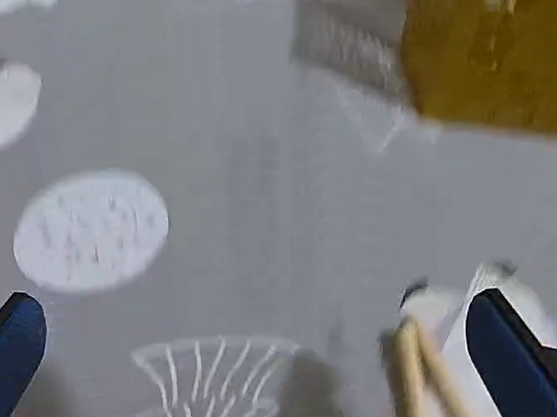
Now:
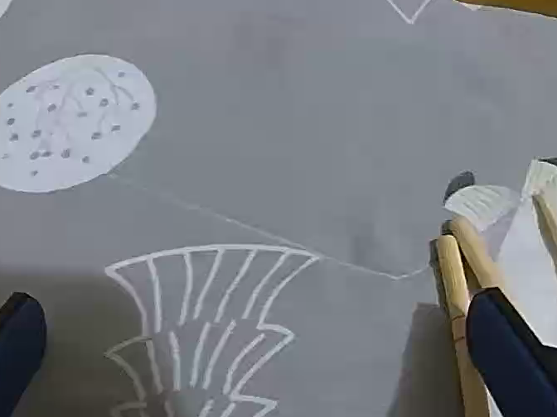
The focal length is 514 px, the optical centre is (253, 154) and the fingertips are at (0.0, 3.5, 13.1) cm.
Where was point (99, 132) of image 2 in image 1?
[122, 243]
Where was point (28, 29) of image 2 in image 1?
[53, 140]
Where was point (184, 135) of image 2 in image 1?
[192, 247]
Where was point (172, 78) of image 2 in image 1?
[180, 194]
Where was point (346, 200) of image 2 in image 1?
[320, 302]
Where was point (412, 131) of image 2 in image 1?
[377, 244]
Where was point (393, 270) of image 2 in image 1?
[358, 361]
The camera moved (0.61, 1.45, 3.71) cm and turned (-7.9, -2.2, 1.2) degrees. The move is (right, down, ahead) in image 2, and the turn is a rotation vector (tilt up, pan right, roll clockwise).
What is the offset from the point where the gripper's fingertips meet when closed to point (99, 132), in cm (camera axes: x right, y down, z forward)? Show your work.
Match in image 1: (122, 243)
Lens distortion: small
Without the rotation = (122, 243) rotated by (7.9, 2.2, -1.2) degrees = (146, 173)
Shift in x = 146 - 99 = 47 px
Pixels from centre = 146 - 253 = -107 px
Depth = (focal length * move right - pixels from centre * move ahead) / shift = (514 * 0.61 - (-107) * 3.71) / 47 = (313.54 - (-396.97)) / 47 = 710.51 / 47 = 15.1 cm
Right of the camera ≈ -4.7 cm
Down from the camera ≈ -0.7 cm
From the fingertips = (right, down, depth) - fingertips = (-4.7, -0.7, 15.1) - (0.0, 3.5, 13.1) = (-4.7, -4.2, 2.0) cm
Between the fingers? no
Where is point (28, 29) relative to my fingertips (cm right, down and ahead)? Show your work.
Match in image 1: (53, 140)
Lens distortion: too large to triangulate
Depth by eye ≈ 18.9 cm
Right of the camera ≈ -9.1 cm
Down from the camera ≈ -5.1 cm
From the fingertips = (right, down, depth) - fingertips = (-9.1, -5.1, 18.9) - (0.0, 3.5, 13.1) = (-9.1, -8.6, 5.8) cm
Between the fingers? no
